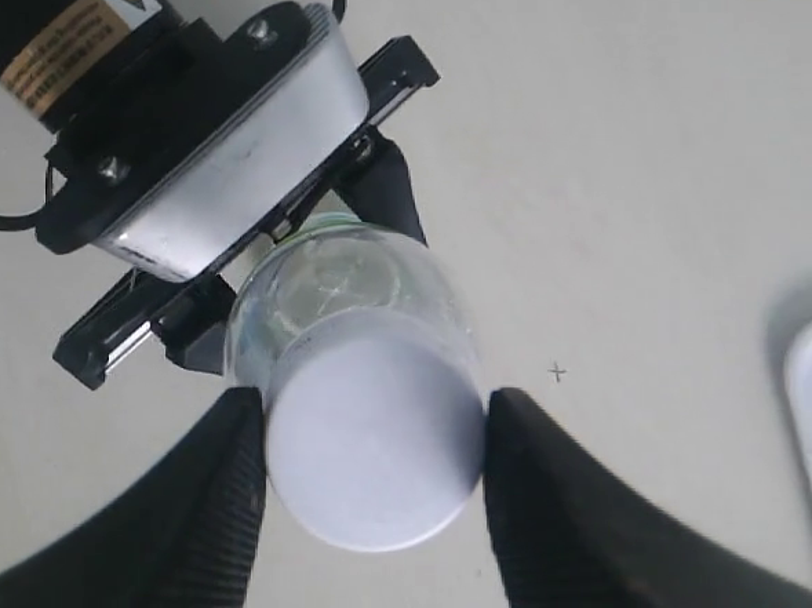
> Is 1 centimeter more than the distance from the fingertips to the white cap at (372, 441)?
no
